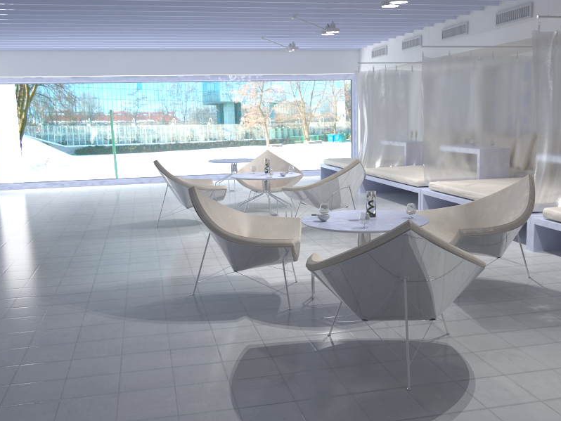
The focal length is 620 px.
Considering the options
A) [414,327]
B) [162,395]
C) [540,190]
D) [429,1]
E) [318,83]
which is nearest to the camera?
[162,395]

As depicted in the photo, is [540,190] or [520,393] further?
[540,190]

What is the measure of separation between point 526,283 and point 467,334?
4.02ft

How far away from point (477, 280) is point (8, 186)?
938 cm

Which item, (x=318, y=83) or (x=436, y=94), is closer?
(x=436, y=94)

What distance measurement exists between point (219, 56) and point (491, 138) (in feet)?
19.3

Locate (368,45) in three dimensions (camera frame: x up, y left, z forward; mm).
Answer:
(3046, -1614, 11535)

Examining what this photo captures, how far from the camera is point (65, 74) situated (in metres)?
11.2

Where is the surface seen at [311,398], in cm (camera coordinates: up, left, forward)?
(-82, -13, 270)

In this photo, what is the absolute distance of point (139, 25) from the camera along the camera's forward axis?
8.64 m

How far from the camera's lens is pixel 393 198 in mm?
8970

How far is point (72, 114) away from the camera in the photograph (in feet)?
42.5

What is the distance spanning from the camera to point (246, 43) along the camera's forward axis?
435 inches

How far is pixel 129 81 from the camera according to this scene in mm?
11549

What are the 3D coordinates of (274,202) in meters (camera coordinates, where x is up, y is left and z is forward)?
(0.11, 0.08, 8.83)

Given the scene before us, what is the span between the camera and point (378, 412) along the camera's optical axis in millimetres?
2559

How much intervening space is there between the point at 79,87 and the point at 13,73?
2019mm

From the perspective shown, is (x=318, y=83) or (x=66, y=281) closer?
(x=66, y=281)

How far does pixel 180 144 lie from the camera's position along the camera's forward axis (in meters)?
13.5

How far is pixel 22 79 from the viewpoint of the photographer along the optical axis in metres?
11.1

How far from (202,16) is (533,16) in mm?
3872

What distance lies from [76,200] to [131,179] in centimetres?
226

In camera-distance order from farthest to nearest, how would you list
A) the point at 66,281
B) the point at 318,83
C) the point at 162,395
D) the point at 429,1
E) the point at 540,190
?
the point at 318,83 → the point at 429,1 → the point at 540,190 → the point at 66,281 → the point at 162,395
